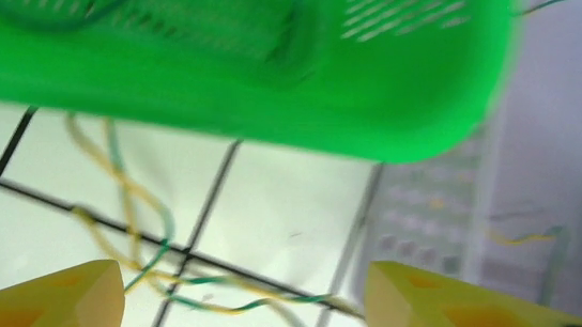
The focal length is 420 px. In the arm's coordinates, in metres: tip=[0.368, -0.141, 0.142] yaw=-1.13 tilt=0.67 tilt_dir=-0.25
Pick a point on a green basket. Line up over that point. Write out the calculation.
Green basket: pixel (307, 6)
Where the gripper would land: (123, 204)
Offset right in the image ~ 0.103 m
Offset up in the image ~ 0.111 m
Image right, in the arm's axes = (cos(yaw), sin(yaw)) = (cos(-1.13), sin(-1.13)) = (0.427, -0.904)
Image up, in the arm's axes = (-sin(yaw), cos(yaw)) = (0.904, 0.427)
Move = offset right * image right + offset up * image up = 0.103 * (0.427, -0.904) + 0.111 * (0.904, 0.427) = (0.144, -0.046) m
New position = tip + move = (0.368, -0.141) + (0.144, -0.046) = (0.512, -0.187) m
Distance to move = sqrt(0.144**2 + (-0.046)**2) = 0.151 m
Lined up to begin with (within 0.02 m)? 0.151 >= 0.02, so no
